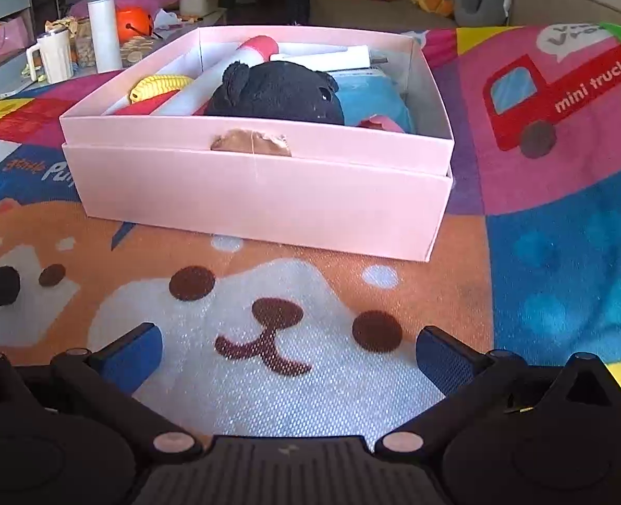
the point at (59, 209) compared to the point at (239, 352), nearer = point at (239, 352)
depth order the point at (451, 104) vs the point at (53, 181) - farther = point at (451, 104)
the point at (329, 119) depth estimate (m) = 0.177
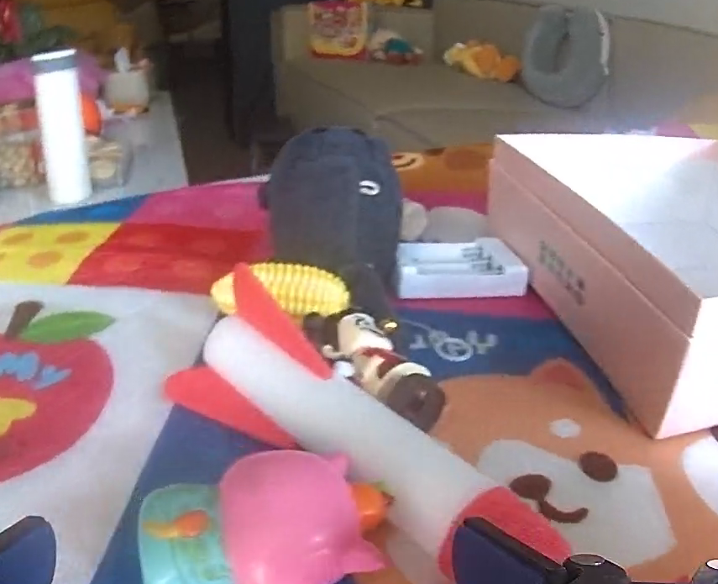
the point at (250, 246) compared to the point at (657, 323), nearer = point at (657, 323)
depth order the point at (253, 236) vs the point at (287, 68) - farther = point at (287, 68)
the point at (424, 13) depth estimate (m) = 2.350
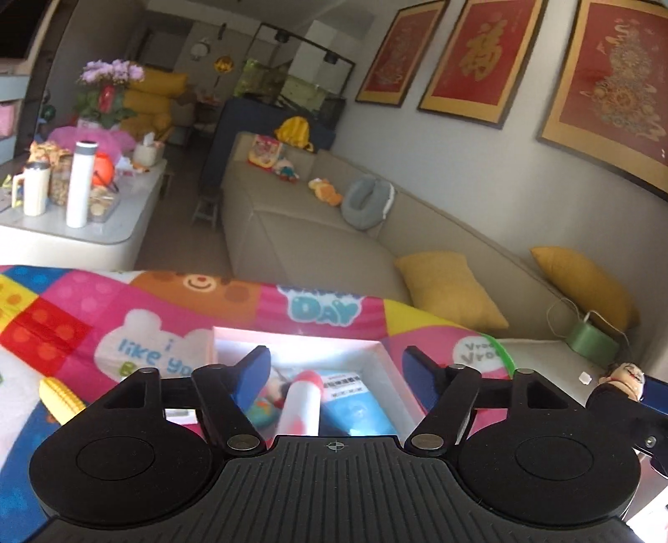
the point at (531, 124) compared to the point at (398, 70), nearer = point at (531, 124)
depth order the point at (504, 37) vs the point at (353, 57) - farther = point at (353, 57)
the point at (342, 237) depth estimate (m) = 1.304
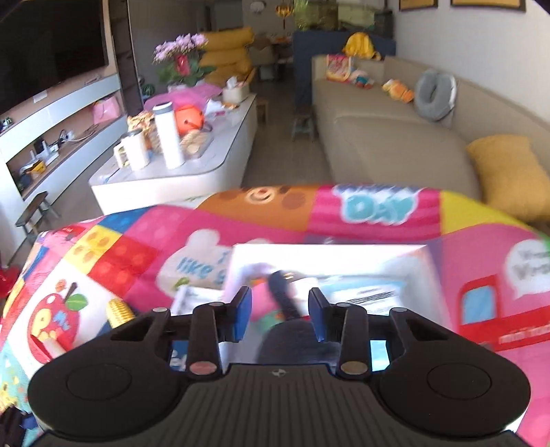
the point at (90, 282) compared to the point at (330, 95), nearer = point at (90, 282)
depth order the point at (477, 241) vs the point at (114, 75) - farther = point at (114, 75)
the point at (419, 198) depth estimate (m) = 0.318
